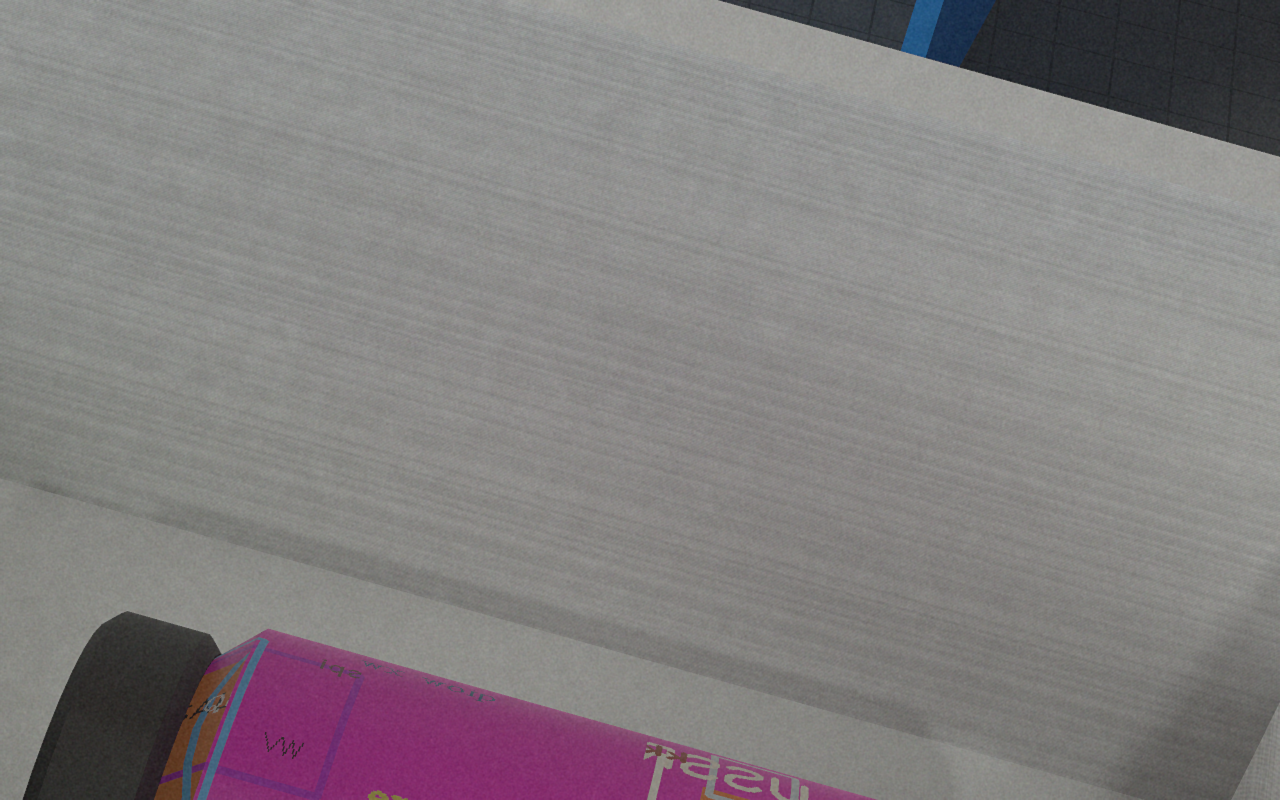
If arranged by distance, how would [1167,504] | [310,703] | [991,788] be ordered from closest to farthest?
[310,703], [1167,504], [991,788]

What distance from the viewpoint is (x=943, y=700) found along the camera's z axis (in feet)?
1.750

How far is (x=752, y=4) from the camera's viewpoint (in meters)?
2.141

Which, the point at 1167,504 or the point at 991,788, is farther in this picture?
the point at 991,788

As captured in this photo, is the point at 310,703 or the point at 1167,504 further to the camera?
the point at 1167,504

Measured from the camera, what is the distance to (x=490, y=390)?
1.666 ft

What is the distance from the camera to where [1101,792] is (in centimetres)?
53.9

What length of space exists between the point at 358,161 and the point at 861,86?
7.1 cm

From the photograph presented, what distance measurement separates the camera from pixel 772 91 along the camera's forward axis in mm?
460

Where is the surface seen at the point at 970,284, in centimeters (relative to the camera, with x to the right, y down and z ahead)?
(4.4, -1.5, 47.6)

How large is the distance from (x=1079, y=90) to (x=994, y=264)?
1692 millimetres

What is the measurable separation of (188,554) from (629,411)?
0.077 meters

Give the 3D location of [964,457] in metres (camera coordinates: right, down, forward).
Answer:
(0.045, 0.008, 0.498)

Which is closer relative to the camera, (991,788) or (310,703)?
(310,703)

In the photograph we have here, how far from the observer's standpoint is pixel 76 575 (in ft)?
1.743

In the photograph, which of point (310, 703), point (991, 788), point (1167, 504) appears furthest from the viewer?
point (991, 788)

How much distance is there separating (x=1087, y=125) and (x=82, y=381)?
0.156 m

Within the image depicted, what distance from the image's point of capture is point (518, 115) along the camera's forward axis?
47.2cm

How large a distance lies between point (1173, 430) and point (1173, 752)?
0.066m

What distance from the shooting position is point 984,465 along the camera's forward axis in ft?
1.635

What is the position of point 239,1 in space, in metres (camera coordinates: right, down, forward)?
(-0.052, -0.052, 0.468)

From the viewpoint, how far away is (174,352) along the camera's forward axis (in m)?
0.515

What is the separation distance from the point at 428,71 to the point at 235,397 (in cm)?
7.3
